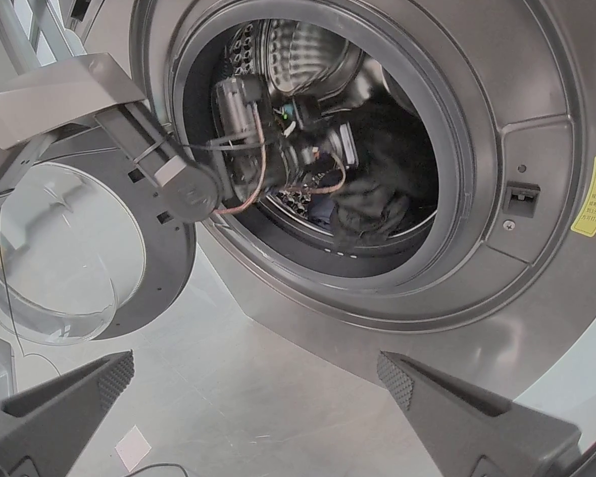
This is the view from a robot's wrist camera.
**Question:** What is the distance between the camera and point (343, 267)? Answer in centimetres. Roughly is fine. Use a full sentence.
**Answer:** Point (343, 267) has a depth from the camera of 34 cm.

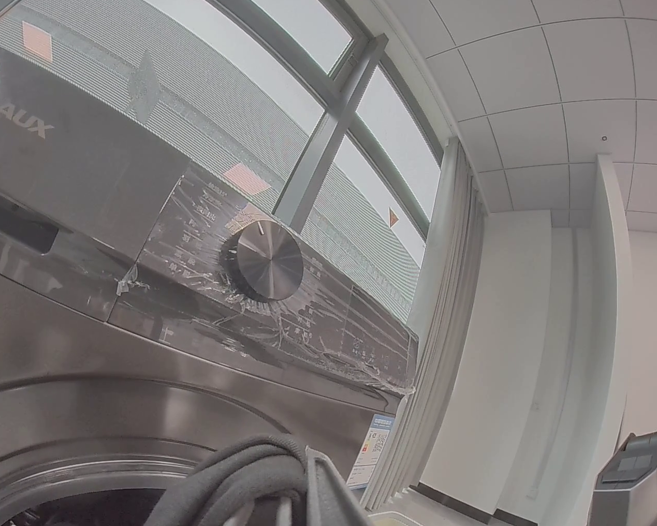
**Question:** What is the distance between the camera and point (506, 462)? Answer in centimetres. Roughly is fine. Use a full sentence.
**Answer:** Point (506, 462) has a depth from the camera of 159 cm.

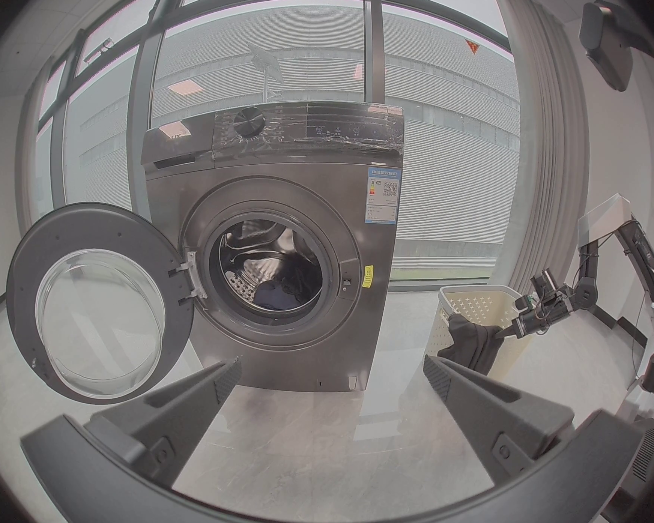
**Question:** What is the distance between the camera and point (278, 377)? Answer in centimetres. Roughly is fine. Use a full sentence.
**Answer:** Point (278, 377) has a depth from the camera of 58 cm.

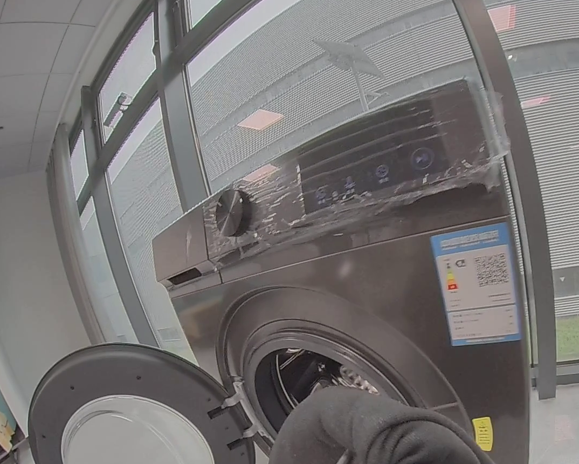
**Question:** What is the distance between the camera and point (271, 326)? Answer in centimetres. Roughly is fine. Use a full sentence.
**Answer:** Point (271, 326) has a depth from the camera of 39 cm.

